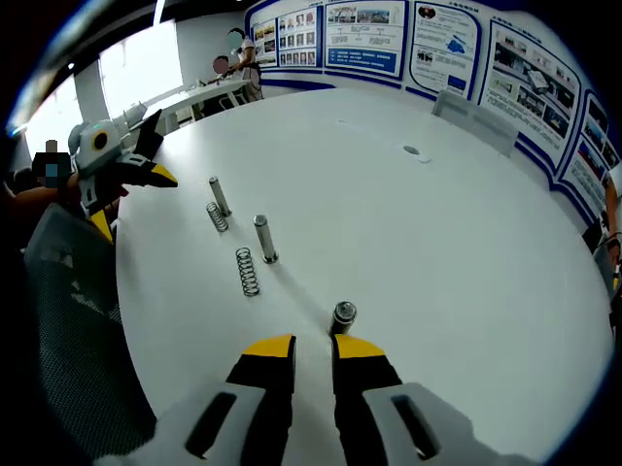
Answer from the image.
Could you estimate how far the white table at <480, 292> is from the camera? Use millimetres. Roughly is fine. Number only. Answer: 182
